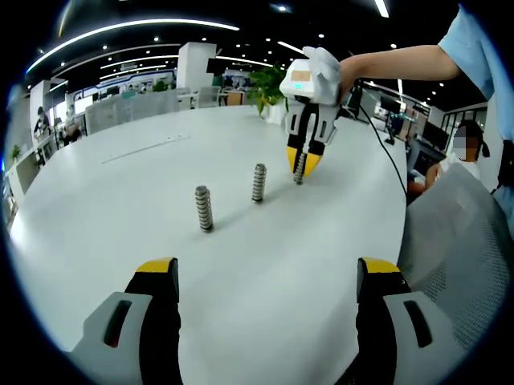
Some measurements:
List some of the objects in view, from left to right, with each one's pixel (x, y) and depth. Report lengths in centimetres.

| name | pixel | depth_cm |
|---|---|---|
| gray mesh chair | [152, 103] | 80.8 |
| green potted plant | [160, 87] | 229.2 |
| gray mesh chair | [207, 96] | 271.7 |
| black computer monitor | [215, 66] | 297.9 |
| green potted plant | [267, 96] | 64.5 |
| black computer monitor | [392, 105] | 327.2 |

